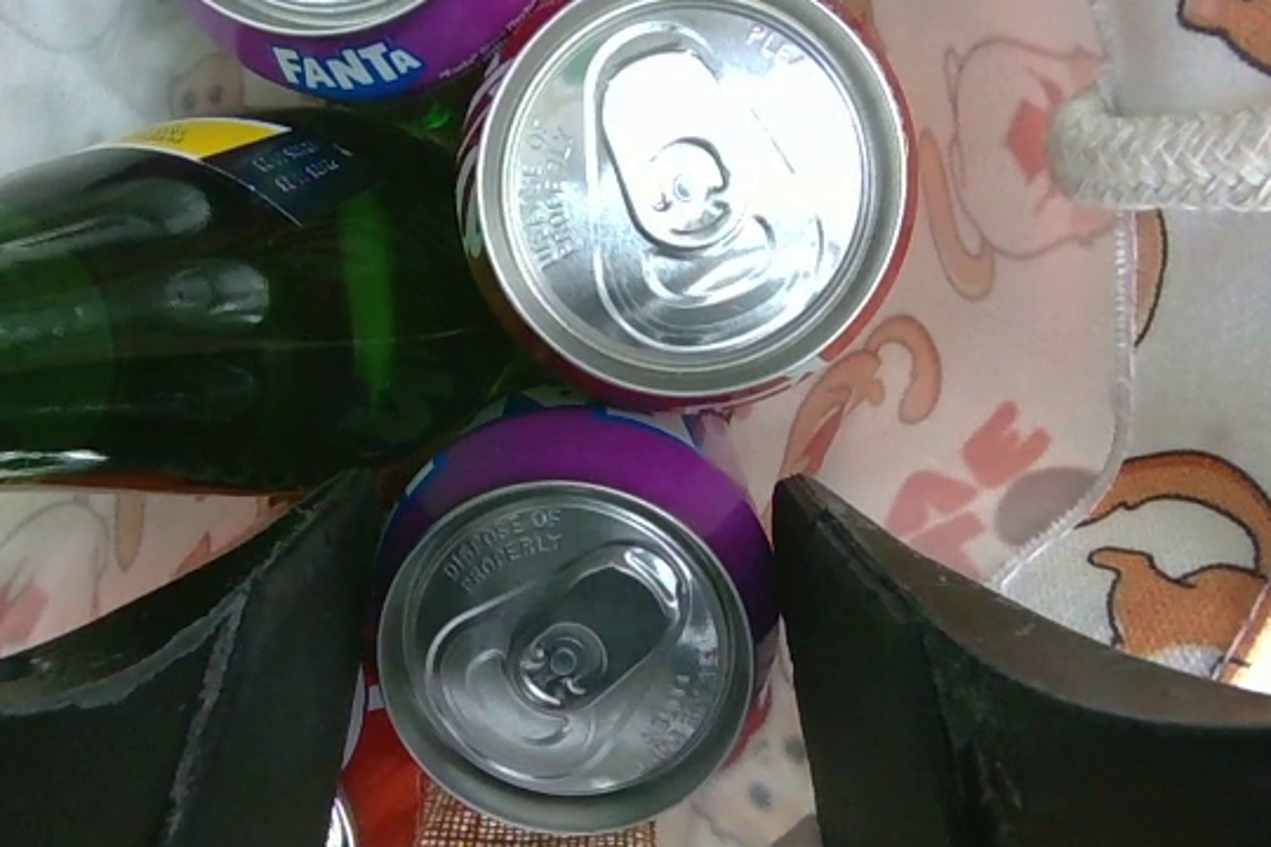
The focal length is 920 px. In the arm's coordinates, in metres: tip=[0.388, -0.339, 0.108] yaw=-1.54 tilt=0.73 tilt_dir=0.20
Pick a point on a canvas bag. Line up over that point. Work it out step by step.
Canvas bag: pixel (1001, 398)
Going straight down, the gripper lands at: (577, 500)
Gap right in the picture: about 0.062 m
Gap up in the picture: about 0.019 m
Picture right, in the arm's axes = (cos(yaw), sin(yaw)) = (cos(-1.54), sin(-1.54)) = (0.031, -1.000)
Picture up, in the arm's axes = (-sin(yaw), cos(yaw)) = (1.000, 0.031)
Move = gap right * picture right + gap up * picture up = 0.062 * (0.031, -1.000) + 0.019 * (1.000, 0.031) = (0.021, -0.061) m
Target = tip + move = (0.388, -0.339) + (0.021, -0.061) = (0.409, -0.400) m
Length of the move = sqrt(0.021^2 + (-0.061)^2) = 0.065 m
Lined up before moving (within 0.02 m)? 0.065 >= 0.02, so no
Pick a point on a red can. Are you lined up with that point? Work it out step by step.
Red can: pixel (688, 194)
Going straight down, the gripper lands at: (577, 500)
Gap right in the picture: about 0.017 m
Gap up in the picture: about 0.047 m
Picture right, in the arm's axes = (cos(yaw), sin(yaw)) = (cos(-1.54), sin(-1.54)) = (0.031, -1.000)
Picture up, in the arm's axes = (-sin(yaw), cos(yaw)) = (1.000, 0.031)
Move = gap right * picture right + gap up * picture up = 0.017 * (0.031, -1.000) + 0.047 * (1.000, 0.031) = (0.048, -0.016) m
Target = tip + move = (0.388, -0.339) + (0.048, -0.016) = (0.436, -0.355) m
Length of the move = sqrt(0.048^2 + (-0.016)^2) = 0.051 m
Lined up (within 0.02 m)? 0.051 >= 0.02, so no
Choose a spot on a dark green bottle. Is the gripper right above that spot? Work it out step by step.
Dark green bottle: pixel (201, 304)
Going straight down, the gripper lands at: (577, 500)
Gap right in the picture: about -0.040 m
Gap up in the picture: about 0.035 m
Picture right, in the arm's axes = (cos(yaw), sin(yaw)) = (cos(-1.54), sin(-1.54)) = (0.031, -1.000)
Picture up, in the arm's axes = (-sin(yaw), cos(yaw)) = (1.000, 0.031)
Move = gap right * picture right + gap up * picture up = -0.040 * (0.031, -1.000) + 0.035 * (1.000, 0.031) = (0.034, 0.041) m
Target = tip + move = (0.388, -0.339) + (0.034, 0.041) = (0.422, -0.298) m
Length of the move = sqrt(0.034^2 + 0.041^2) = 0.053 m
Lined up (within 0.02 m)? 0.053 >= 0.02, so no
